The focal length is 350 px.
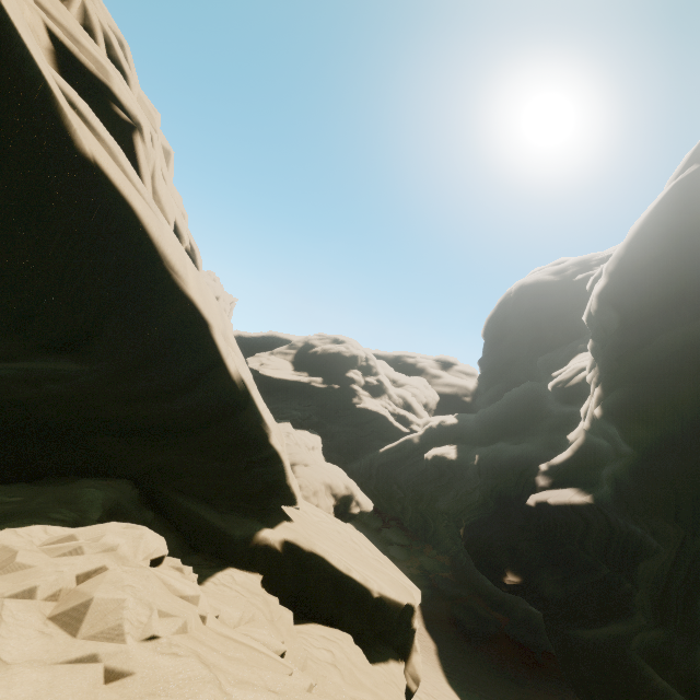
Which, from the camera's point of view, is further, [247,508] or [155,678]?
[247,508]

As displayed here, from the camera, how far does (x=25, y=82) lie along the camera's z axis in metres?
4.96

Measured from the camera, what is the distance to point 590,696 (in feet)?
60.3

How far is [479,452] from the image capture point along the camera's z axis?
42.1m

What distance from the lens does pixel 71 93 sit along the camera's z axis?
5.83m

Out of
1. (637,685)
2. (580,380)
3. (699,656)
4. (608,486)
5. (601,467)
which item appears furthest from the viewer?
(580,380)

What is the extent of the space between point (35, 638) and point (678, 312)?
89.9 ft

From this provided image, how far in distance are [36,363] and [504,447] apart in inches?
1628

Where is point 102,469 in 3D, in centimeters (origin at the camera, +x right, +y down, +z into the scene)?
(-628, 303, 887)

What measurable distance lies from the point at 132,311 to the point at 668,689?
2593 cm

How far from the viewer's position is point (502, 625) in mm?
29047

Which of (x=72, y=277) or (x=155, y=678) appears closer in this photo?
(x=155, y=678)

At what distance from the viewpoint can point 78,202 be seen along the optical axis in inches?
227

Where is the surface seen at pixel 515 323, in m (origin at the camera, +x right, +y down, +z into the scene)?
(36.72, -5.94, 77.56)

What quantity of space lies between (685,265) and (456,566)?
109 feet

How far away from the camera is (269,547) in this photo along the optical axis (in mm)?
8922

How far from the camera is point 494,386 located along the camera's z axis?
68.5 metres

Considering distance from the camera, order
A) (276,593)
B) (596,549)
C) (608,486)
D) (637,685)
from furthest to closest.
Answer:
(596,549), (608,486), (637,685), (276,593)

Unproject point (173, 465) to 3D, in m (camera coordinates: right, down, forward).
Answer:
(-4.58, 2.99, 9.07)

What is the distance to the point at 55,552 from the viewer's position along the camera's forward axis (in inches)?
153

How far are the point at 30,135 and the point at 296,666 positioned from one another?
8.46m

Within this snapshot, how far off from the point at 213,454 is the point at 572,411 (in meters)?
40.9

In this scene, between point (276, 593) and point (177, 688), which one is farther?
point (276, 593)
